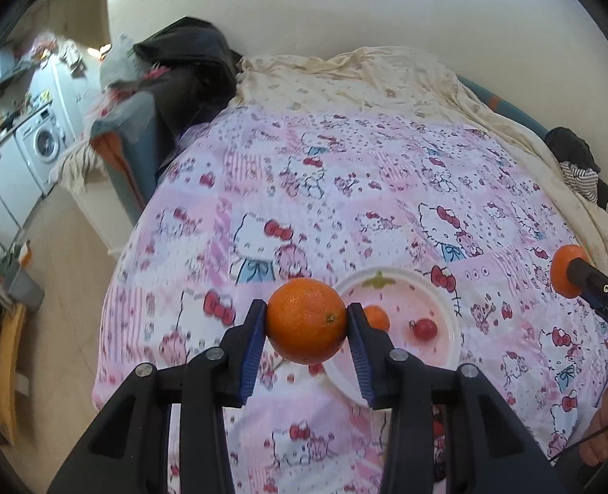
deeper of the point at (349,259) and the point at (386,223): the point at (386,223)
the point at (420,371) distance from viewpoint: 6.6cm
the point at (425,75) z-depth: 100.8cm
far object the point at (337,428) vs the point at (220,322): the point at (220,322)
